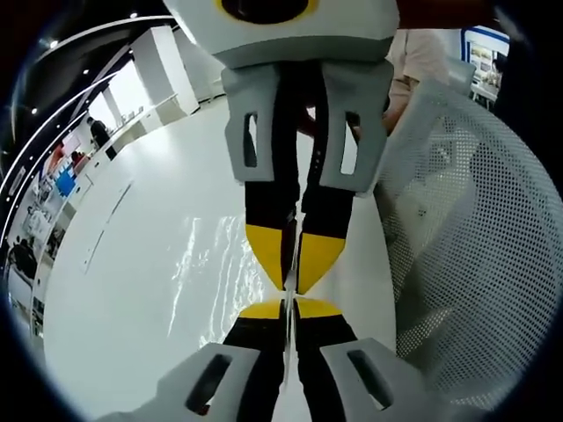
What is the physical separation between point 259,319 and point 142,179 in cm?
50.5

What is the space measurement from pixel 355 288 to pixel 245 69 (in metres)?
0.19

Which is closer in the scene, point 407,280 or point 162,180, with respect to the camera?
point 407,280

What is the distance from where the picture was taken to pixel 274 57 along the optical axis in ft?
0.21

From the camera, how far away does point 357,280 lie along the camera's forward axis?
161 mm

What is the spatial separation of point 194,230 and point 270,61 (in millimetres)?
230

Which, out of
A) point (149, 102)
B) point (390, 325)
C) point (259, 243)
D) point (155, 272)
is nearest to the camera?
point (259, 243)

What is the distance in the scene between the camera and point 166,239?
0.777 feet

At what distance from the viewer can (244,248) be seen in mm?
207

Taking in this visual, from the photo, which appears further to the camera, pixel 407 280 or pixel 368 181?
pixel 407 280

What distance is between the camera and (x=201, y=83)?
11.584ft

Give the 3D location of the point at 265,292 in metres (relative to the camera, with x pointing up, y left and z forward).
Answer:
(-0.078, 0.020, 0.170)

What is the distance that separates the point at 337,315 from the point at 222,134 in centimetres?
46.5

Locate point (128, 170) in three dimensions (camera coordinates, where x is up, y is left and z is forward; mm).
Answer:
(148, 562, 476)

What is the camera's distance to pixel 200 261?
0.671ft

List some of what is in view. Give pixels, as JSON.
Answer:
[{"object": "tabletop", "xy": [132, 290]}, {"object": "clear plastic zip bag", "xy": [215, 272]}]

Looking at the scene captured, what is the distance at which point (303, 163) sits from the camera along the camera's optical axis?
286 millimetres

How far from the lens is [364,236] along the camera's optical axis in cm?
18.8
